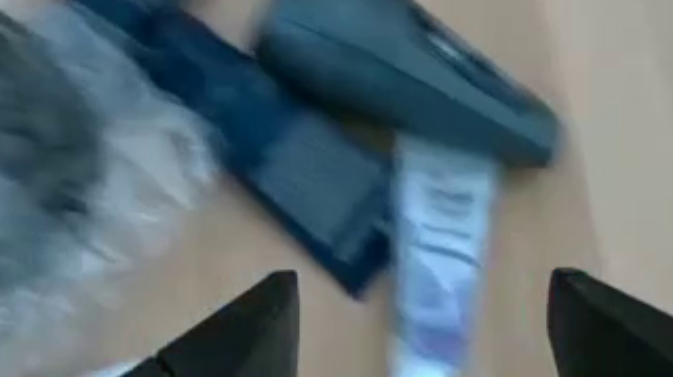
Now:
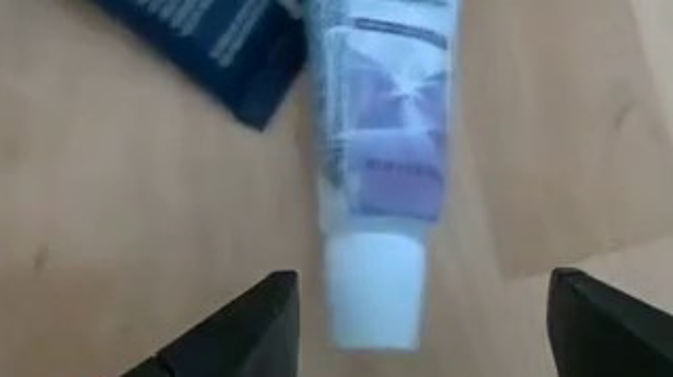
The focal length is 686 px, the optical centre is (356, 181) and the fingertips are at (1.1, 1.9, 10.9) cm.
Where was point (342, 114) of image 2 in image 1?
[406, 297]
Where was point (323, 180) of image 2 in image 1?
[393, 336]
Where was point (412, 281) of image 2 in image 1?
out of view
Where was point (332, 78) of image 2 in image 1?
[403, 275]
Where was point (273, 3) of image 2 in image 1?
[373, 227]
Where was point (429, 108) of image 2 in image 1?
[458, 300]
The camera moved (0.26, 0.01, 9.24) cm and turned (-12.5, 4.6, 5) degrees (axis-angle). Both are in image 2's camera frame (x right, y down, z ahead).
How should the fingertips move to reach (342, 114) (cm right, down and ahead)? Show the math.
Same point in image 1: (406, 297)
Lens distortion: small
With the camera's turn undone = (406, 297) rotated by (12.5, -4.6, -5) degrees = (354, 144)
Parallax in y = 144 - 114 = 30 px
Pixels from centre = 144 - 181 = -37 px
Depth = (focal length · move down - pixels from centre · move ahead) / parallax = (686 · 0.01 - (-37) · 9.24) / 30 = (6.86 - (-341.88)) / 30 = 348.74 / 30 = 11.6 cm
Right of the camera = (x - centre x) · depth / focal length = (342 - 356) · 11.6 / 686 = -0.2 cm
Down from the camera = (y - centre y) · depth / focal length = (114 - 181) · 11.6 / 686 = -1.1 cm
Offset = (right, down, depth) - fingertips = (-0.2, -1.1, 11.6) - (1.1, 1.9, 10.9) = (-1.3, -3.0, 0.7) cm
Would closing now pinch that exact spot? no
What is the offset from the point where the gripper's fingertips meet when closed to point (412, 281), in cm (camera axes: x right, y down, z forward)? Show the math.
Same point in image 1: out of view, so can't triangulate
Depth ≈ 11.2 cm
Right of the camera = (x - centre x) · depth / focal length = (412 - 356) · 11.2 / 686 = 0.9 cm
Down from the camera = (y - centre y) · depth / focal length = (281 - 181) · 11.2 / 686 = 1.6 cm
Offset = (right, down, depth) - fingertips = (0.9, 1.6, 11.2) - (1.1, 1.9, 10.9) = (-0.2, -0.3, 0.3) cm
Would closing now pinch that exact spot? yes
